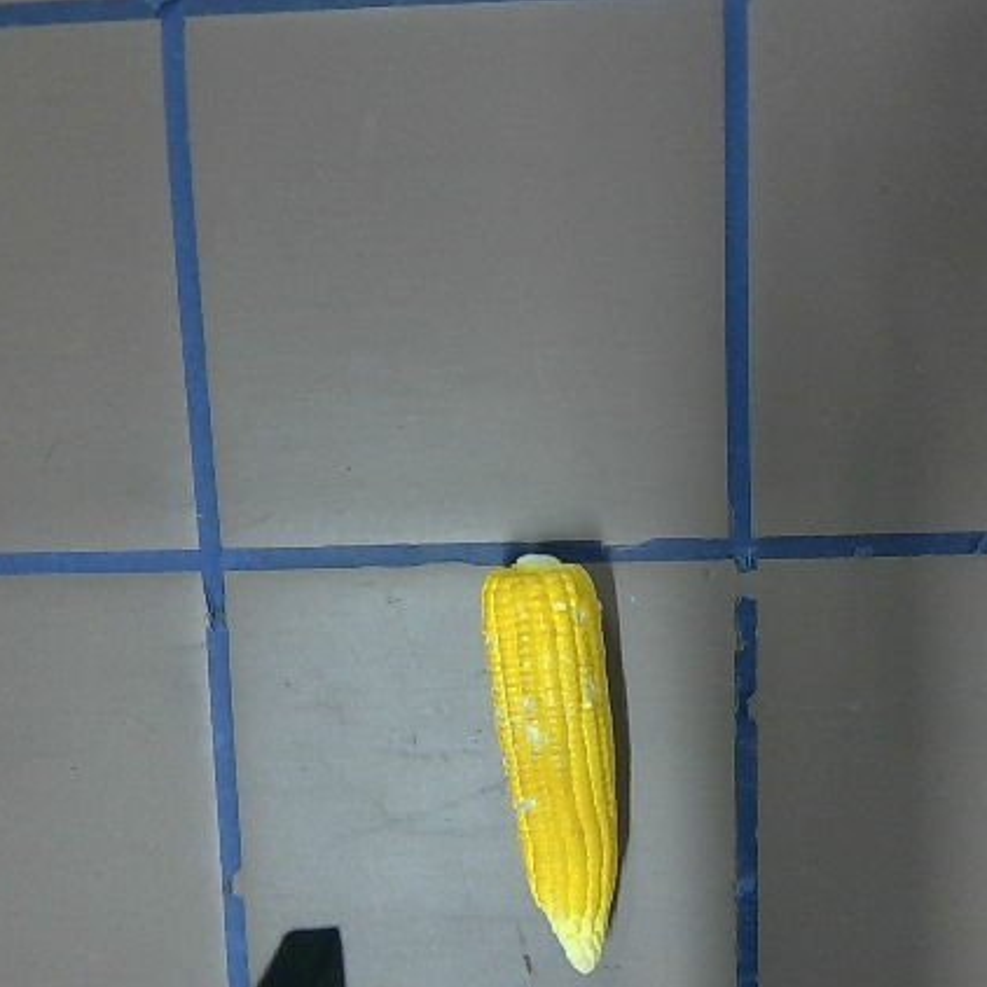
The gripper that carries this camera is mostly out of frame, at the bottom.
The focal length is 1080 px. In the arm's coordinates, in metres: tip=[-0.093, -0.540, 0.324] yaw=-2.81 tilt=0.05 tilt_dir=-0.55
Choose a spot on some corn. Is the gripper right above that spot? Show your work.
Corn: pixel (553, 756)
Where the gripper would land: (639, 633)
Offset right in the picture ~ -0.037 m
Offset up in the picture ~ -0.044 m
Picture right, in the arm's axes = (cos(yaw), sin(yaw)) = (cos(-2.81), sin(-2.81)) = (-0.946, -0.326)
Picture up, in the arm's axes = (-sin(yaw), cos(yaw)) = (0.326, -0.946)
Move = offset right * picture right + offset up * picture up = -0.037 * (-0.946, -0.326) + (-0.044) * (0.326, -0.946) = (0.021, 0.054) m
Goal = tip + move = (-0.093, -0.540) + (0.021, 0.054) = (-0.072, -0.486) m
Distance to move = sqrt(0.021**2 + 0.054**2) = 0.058 m
Lined up (within 0.02 m)? 0.058 >= 0.02, so no
